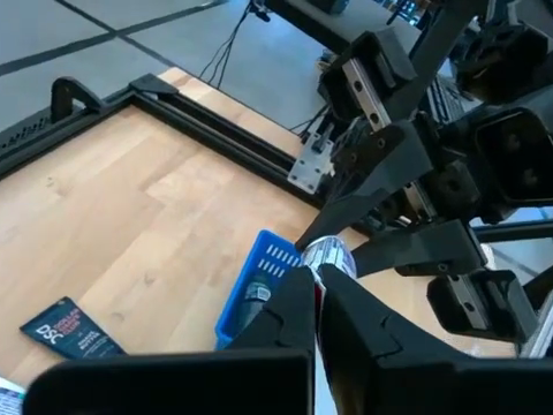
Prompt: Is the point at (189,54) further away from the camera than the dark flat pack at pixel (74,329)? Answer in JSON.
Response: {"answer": true}

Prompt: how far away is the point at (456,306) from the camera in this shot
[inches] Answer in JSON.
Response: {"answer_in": 8.9}

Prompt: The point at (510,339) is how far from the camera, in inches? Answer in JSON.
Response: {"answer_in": 7.7}

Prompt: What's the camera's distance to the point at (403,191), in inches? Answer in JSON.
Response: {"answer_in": 8.5}

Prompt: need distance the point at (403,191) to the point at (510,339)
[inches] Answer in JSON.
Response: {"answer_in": 3.8}

